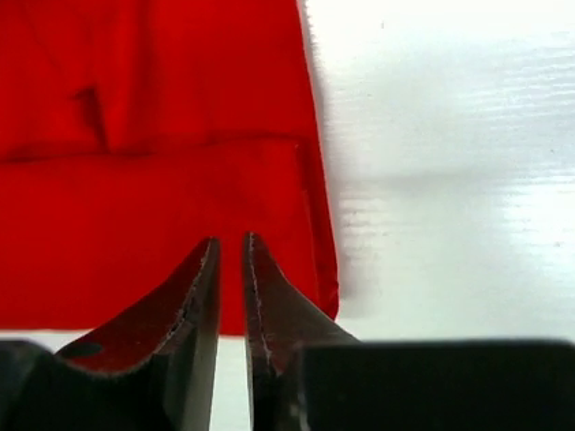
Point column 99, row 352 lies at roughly three inches from the camera.
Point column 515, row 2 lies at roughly seven inches from the camera.
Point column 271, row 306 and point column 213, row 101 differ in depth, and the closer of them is point column 271, row 306.
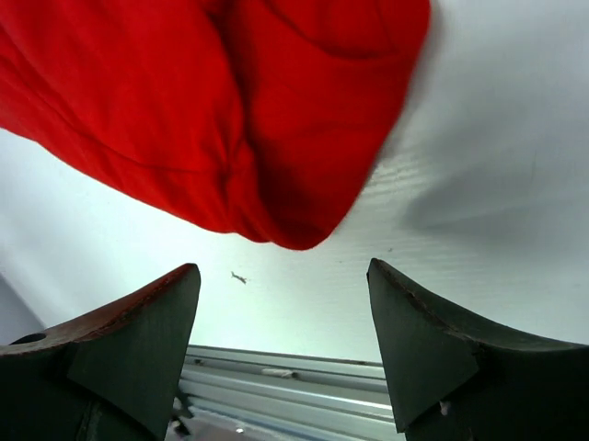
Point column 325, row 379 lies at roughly ten inches from the camera.
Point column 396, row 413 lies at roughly four inches from the camera.
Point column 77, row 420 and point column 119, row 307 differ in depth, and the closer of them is point column 77, row 420.
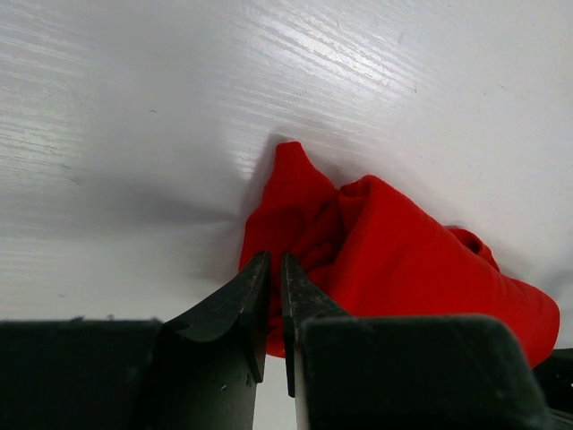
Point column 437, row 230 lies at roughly six inches from the camera.
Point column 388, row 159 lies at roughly seven inches from the camera.
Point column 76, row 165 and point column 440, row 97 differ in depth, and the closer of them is point column 76, row 165.
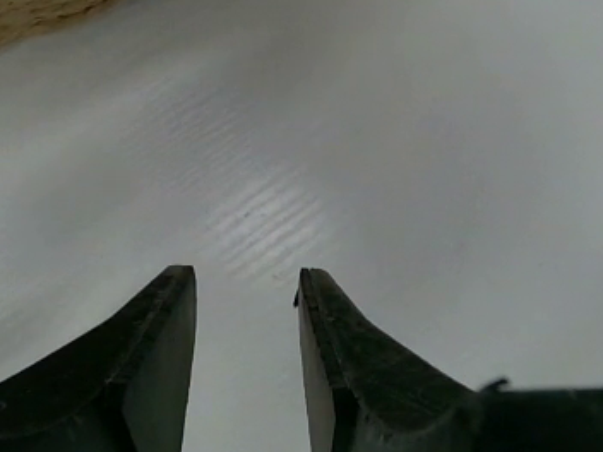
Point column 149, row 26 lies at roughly nine inches from the camera.
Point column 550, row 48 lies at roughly eleven inches from the camera.
